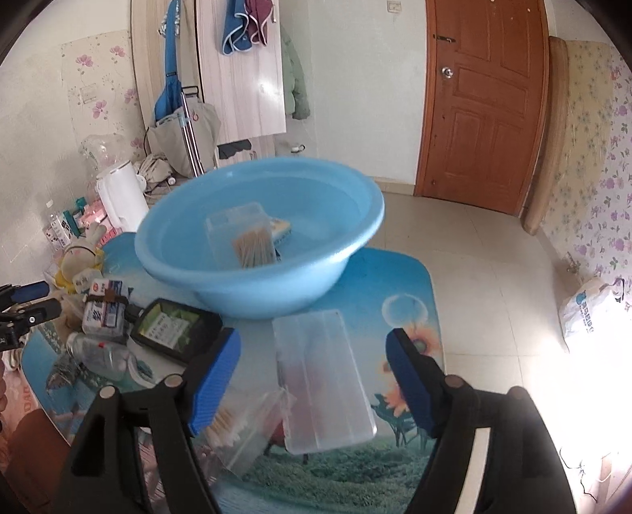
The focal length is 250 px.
Q1. Let me check the distance from the spot at (321,266) to the spot at (228,156).
1. 156.2 inches
2. 300.2 inches
3. 81.3 inches
4. 42.3 inches
A1. 4

Q2. Let me check the distance from the spot at (200,128) to the spot at (473,177).
1. 31.6 inches
2. 64.3 inches
A2. 2

Q3. Let me check the distance from the spot at (432,222) to the spot at (318,231).
1. 49.7 inches
2. 157.8 inches
3. 88.5 inches
A3. 1

Q4. I need to know which of the spot at (318,231) and the spot at (473,177) is farther from the camera.
1. the spot at (473,177)
2. the spot at (318,231)
A4. 1

Q5. From the camera, how far is the spot at (432,222)?
1. 53.7 inches
2. 37.5 inches
3. 77.0 inches
A5. 1

Q6. The spot at (200,128): less than 20 inches from camera?
1. Yes
2. No
A6. 2

Q7. What's the camera depth reading for the spot at (321,266)?
1. 17.6 inches
2. 3.7 inches
3. 10.5 inches
4. 6.2 inches
A7. 4

Q8. In this image, is the spot at (367,120) over 110 inches away from the camera?
1. Yes
2. No
A8. 2

